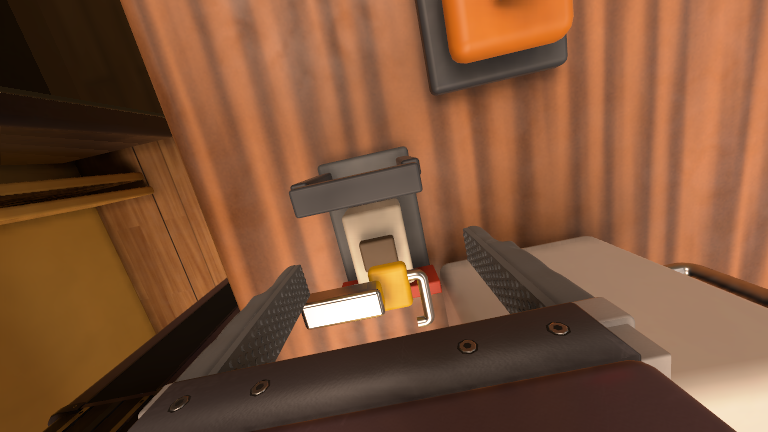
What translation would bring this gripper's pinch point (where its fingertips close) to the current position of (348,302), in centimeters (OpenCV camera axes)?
(-2.7, 3.5, 2.3)

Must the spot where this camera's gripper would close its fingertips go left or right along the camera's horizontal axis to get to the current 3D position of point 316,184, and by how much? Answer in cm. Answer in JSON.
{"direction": "left", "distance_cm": 5.6}

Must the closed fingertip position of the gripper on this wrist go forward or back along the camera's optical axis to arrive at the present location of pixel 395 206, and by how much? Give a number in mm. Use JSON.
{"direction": "forward", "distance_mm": 124}

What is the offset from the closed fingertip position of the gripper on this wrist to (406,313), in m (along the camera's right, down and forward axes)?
(0.034, 0.117, 0.228)

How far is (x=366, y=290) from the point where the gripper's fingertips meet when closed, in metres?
0.038

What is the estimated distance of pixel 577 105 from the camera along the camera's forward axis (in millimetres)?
341

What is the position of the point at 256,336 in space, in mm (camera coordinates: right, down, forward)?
(-56, 53, 118)

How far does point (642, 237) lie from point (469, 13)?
1.259ft

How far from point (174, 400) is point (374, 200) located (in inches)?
6.79

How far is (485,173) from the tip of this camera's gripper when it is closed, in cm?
24.1

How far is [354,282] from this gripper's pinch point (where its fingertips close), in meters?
0.203

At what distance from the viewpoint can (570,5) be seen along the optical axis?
25.7cm

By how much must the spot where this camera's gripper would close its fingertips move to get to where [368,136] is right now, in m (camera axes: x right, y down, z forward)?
(-0.020, -0.135, 0.167)

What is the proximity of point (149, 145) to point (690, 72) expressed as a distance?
5.513 feet

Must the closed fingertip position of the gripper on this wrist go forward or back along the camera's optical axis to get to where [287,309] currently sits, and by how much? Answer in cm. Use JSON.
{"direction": "back", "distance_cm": 3.4}

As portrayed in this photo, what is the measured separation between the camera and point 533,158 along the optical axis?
357 millimetres

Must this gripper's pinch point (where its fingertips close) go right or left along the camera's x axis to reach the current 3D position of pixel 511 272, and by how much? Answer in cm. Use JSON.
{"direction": "right", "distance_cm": 5.2}

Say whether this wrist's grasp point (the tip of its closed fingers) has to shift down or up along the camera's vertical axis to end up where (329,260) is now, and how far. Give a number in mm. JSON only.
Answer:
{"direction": "down", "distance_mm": 33}

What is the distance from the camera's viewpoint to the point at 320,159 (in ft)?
1.172

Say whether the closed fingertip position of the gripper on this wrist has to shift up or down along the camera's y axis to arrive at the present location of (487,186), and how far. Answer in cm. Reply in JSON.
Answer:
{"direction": "up", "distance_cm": 7.2}
